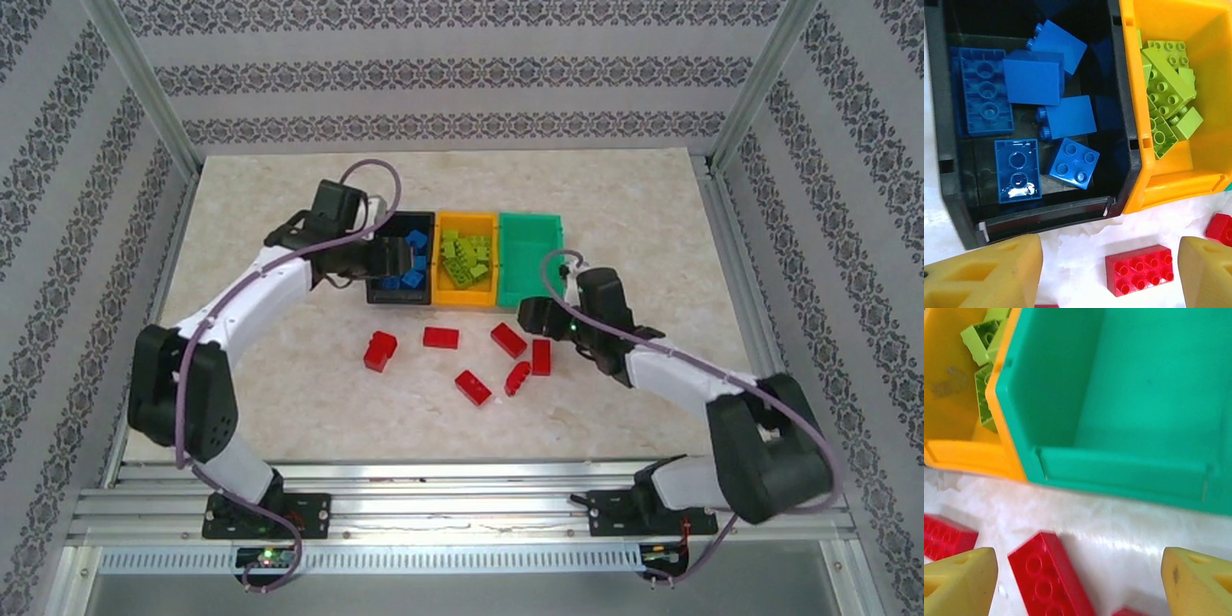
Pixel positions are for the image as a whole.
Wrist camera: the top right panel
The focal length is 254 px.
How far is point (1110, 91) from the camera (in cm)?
18.8
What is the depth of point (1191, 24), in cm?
24.1
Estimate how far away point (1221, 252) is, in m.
0.076
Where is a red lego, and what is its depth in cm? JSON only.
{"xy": [1139, 270], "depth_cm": 23.2}
